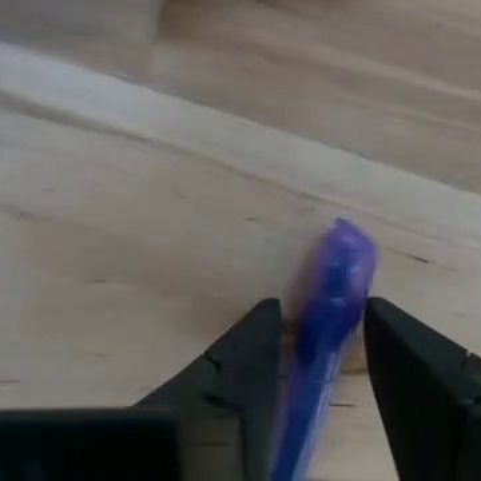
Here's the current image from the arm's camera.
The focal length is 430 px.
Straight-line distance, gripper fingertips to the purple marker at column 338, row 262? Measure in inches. 0.6 in
